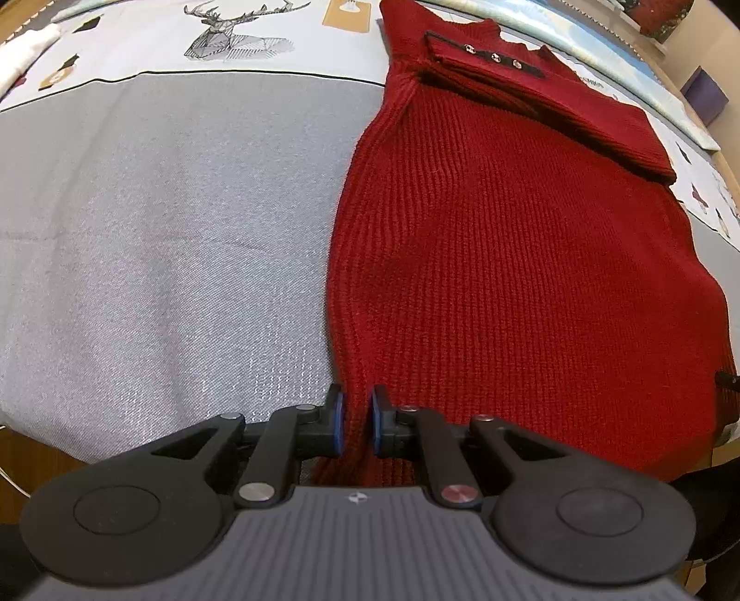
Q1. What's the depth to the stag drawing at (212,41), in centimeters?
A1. 26.4 cm

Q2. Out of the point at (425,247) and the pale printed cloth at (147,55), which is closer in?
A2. the point at (425,247)

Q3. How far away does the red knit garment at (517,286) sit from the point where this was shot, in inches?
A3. 7.8 in

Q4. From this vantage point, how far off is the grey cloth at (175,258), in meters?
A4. 0.178 m

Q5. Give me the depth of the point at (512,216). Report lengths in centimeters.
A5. 22.1 cm

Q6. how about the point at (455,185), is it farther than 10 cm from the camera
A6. yes

